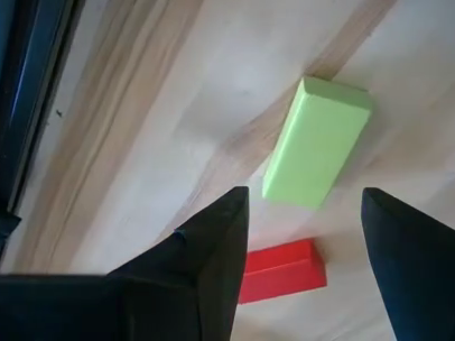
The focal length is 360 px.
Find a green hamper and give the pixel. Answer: green hamper not visible
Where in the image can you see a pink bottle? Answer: pink bottle not visible
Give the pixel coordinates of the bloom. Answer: not in frame
green bar visible? (yes/no) Answer: yes
